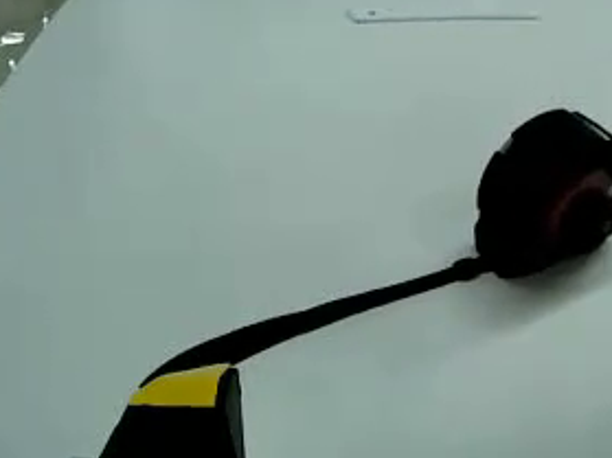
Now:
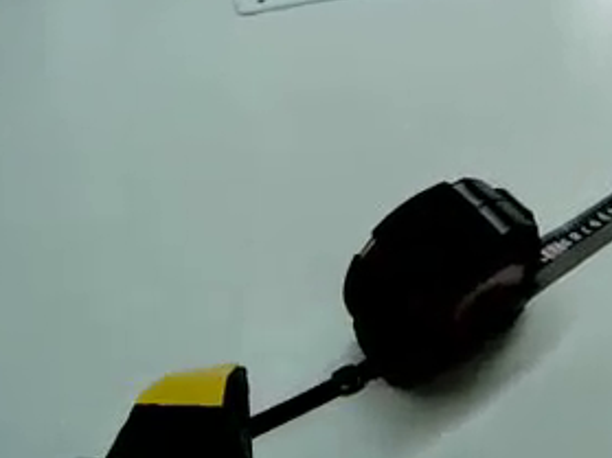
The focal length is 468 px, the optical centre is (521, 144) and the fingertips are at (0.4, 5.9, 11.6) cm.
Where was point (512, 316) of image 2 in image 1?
[597, 241]
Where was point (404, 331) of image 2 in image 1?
[512, 232]
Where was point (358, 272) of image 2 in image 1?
[487, 175]
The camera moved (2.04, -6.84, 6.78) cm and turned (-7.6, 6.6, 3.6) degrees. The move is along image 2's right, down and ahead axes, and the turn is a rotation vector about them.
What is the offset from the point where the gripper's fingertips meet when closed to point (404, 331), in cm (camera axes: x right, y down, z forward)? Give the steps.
In image 1: (512, 232)
Lens distortion: too large to triangulate
Estimated depth ≈ 16.3 cm
Right of the camera ≈ -4.4 cm
Down from the camera ≈ 7.1 cm
From the fingertips = (right, down, depth) − fingertips = (-4.4, 7.1, 16.3) − (0.4, 5.9, 11.6) = (-4.8, 1.2, 4.7) cm
Would closing now pinch that exact spot? no
